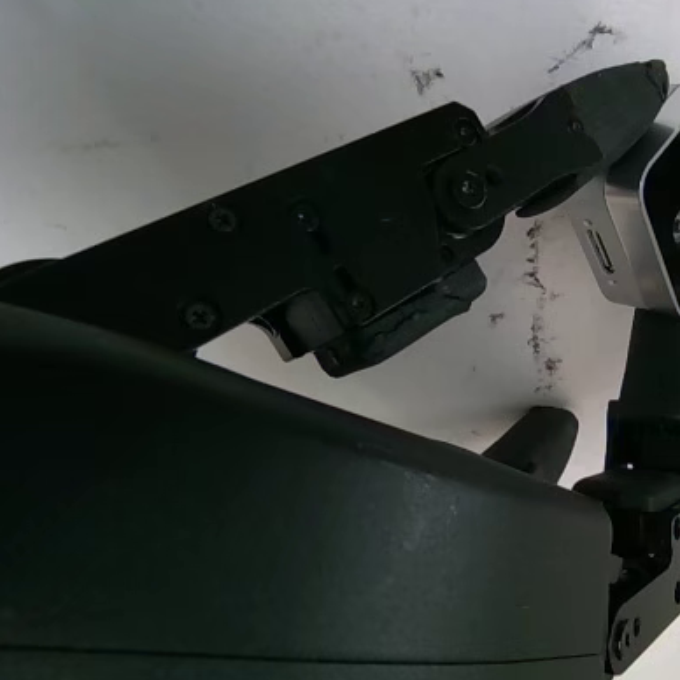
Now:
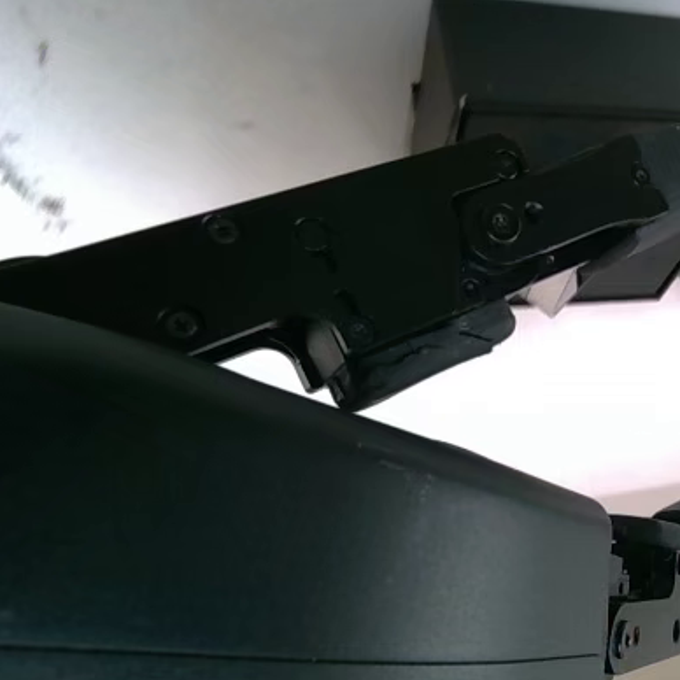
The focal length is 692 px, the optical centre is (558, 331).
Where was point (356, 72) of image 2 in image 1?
out of view
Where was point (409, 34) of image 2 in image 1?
out of view
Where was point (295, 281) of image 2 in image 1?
on the gripper
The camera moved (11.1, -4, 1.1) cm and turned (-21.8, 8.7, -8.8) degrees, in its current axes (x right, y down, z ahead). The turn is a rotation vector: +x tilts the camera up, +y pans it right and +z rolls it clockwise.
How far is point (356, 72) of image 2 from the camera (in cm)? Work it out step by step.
Match in image 1: out of view, so can't triangulate
Depth by eye ≈ 17.2 cm
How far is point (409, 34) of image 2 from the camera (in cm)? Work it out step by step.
Match in image 1: out of view, so can't triangulate
Depth by eye ≈ 16.6 cm
